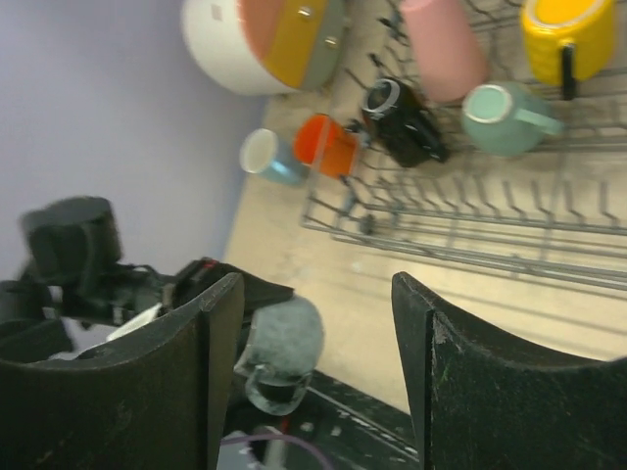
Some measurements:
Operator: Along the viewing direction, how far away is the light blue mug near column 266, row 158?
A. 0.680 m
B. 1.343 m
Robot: A. 0.680 m
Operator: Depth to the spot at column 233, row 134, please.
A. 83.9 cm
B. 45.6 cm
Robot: A. 83.9 cm
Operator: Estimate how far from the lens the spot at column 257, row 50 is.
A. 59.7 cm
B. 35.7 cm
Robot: A. 59.7 cm
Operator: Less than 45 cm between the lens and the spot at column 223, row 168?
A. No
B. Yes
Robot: A. No
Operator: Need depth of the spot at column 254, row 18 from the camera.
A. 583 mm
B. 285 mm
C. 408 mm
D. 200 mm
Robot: A. 583 mm
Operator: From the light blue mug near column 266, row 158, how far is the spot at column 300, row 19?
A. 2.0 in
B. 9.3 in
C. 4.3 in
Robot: B. 9.3 in
